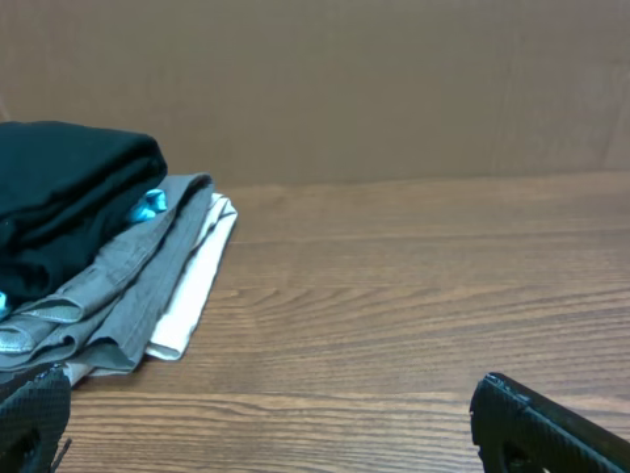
**How far are the pincers' tips from the cloth @ (113, 297)?
[A] 0.06 m
[B] 0.13 m
[C] 0.03 m
[D] 0.26 m**
D

**Report the depth value at the dark fabric @ (17, 192).
[A] 0.69 m
[B] 0.32 m**
B

**From the jaws, how far left or right is the dark fabric @ (17, 192)?
[A] 0.19 m to the left
[B] 0.19 m to the right**
A

